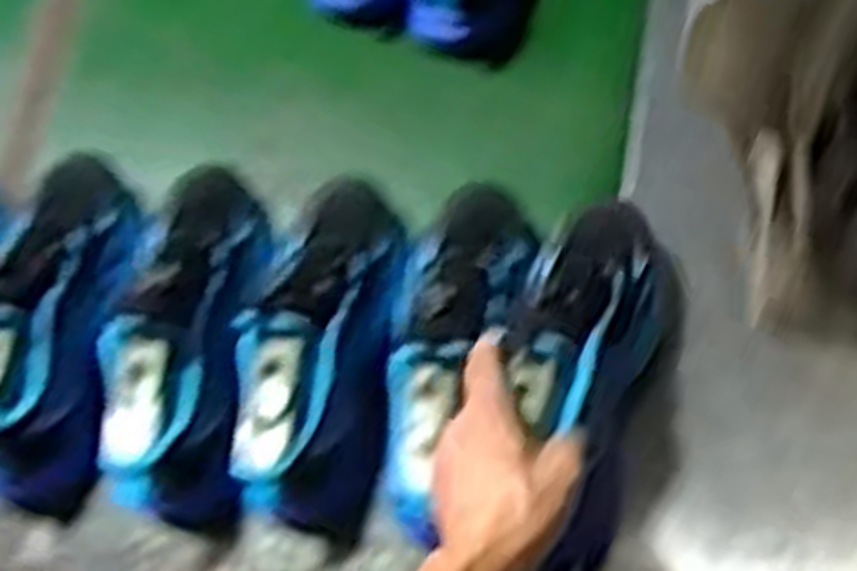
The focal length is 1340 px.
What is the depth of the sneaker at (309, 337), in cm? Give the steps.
Edge pixels: (346, 176), (298, 530)
True span parallel to the image plane ≈ 24.7 cm
Apparent span = √((346 - 298)² + (530 - 176)²) = 357 px
Depth = focal length · true span / apparent span = 1340 · 24.7 / 357 = 92.7 cm
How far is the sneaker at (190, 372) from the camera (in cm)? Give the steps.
Edge pixels: (210, 163), (166, 524)
True span parallel to the image plane ≈ 25.5 cm
Apparent span = √((210 - 166)² + (524 - 163)²) = 364 px
Depth = focal length · true span / apparent span = 1340 · 25.5 / 364 = 93.9 cm
